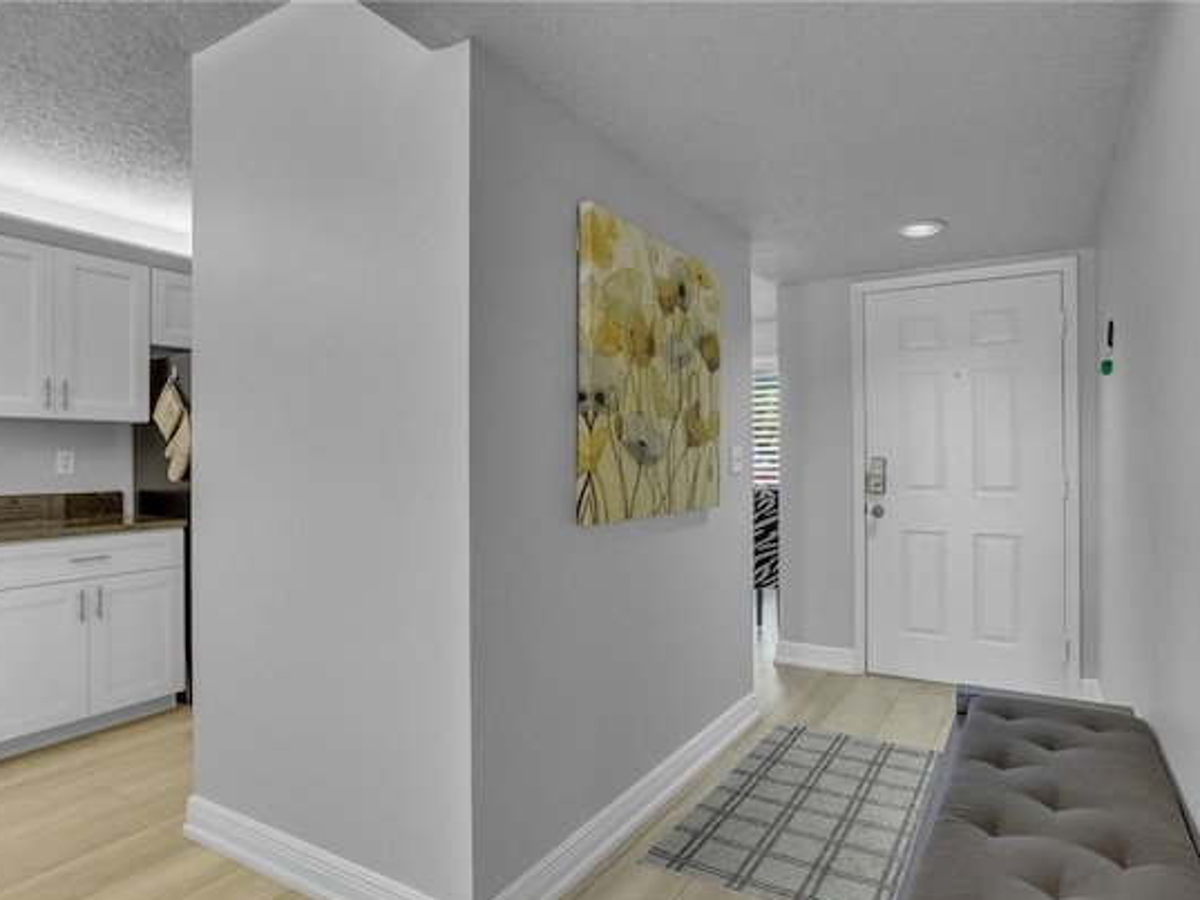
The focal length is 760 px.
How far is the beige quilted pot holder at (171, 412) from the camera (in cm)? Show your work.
Edges: (174, 376), (167, 441)
Physical size ≈ 27.8 cm
Apparent size = sqrt((174 - 167)^2 + (441 - 376)^2) = 65 px
Distance = focal length * physical size / apparent size = 760 * 27.8 / 65 = 325.0 cm
